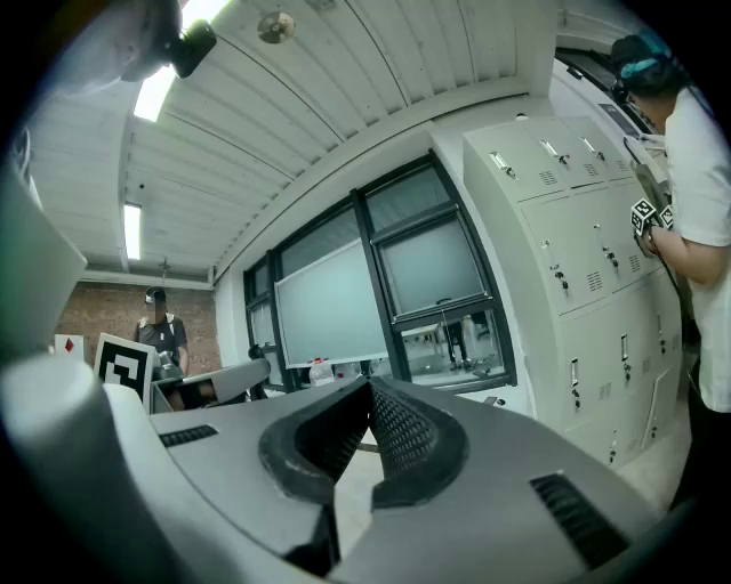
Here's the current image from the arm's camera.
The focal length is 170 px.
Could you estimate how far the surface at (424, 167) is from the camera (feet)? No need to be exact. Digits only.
5
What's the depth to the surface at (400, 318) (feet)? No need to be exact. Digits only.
5
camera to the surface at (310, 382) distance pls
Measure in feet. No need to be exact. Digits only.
7
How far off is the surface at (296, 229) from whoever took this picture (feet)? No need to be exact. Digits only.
7
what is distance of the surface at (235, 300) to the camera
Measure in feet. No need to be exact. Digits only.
8
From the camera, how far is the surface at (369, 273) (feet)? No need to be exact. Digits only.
5
